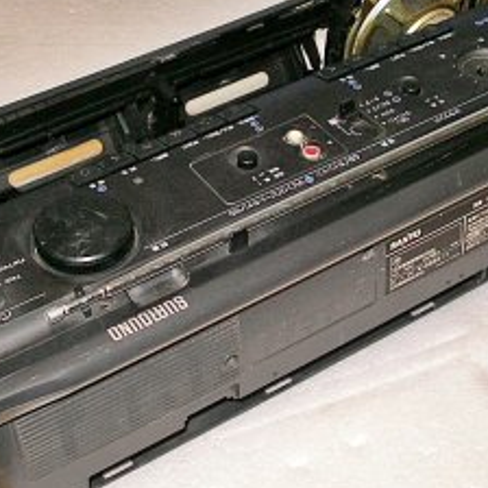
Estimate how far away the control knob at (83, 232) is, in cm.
59.7
